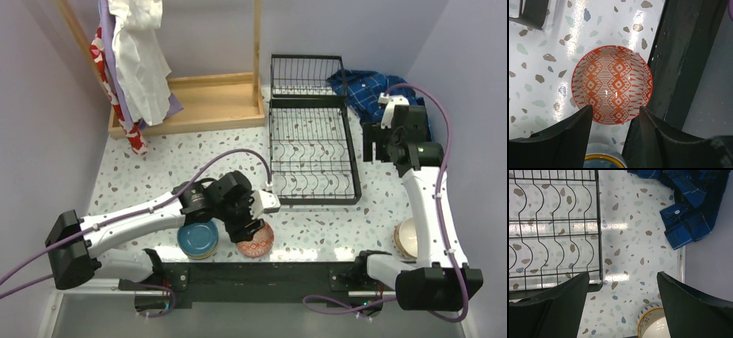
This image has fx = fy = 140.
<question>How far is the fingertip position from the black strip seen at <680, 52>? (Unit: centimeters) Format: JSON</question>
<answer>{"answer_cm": 18.2}</answer>
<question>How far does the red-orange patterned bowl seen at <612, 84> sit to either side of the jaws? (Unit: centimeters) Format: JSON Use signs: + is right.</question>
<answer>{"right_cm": -1.1}</answer>
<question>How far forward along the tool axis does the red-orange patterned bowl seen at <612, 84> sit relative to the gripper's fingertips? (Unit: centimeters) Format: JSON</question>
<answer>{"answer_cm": 8.3}</answer>
